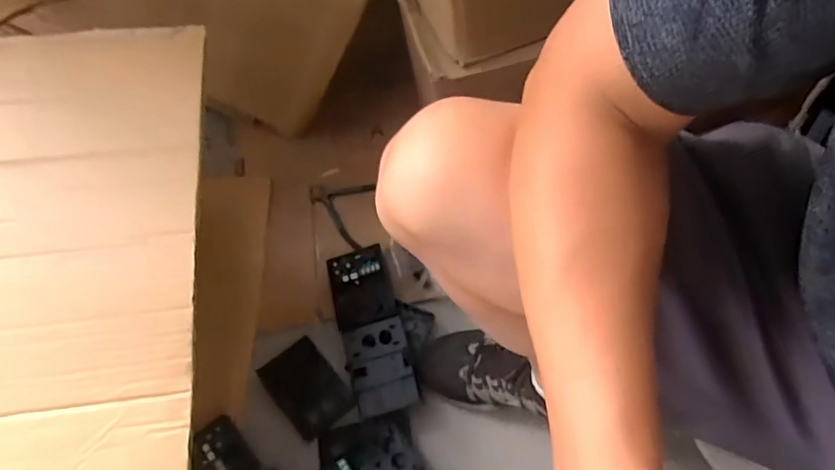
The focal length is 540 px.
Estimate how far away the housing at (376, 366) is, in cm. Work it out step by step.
Edges: (369, 324), (391, 411)
True span ≈ 12.7 cm
Span in the image = sqrt((391 - 369)^2 + (411 - 324)^2) = 90 px
Depth = focal length * true span / span in the image = 540 * 12.7 / 90 = 76.2 cm
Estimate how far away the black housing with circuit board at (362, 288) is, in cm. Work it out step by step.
Edges: (350, 252), (370, 324)
True span ≈ 11.4 cm
Span in the image = sqrt((370 - 350)^2 + (324 - 252)^2) = 75 px
Depth = focal length * true span / span in the image = 540 * 11.4 / 75 = 82.1 cm
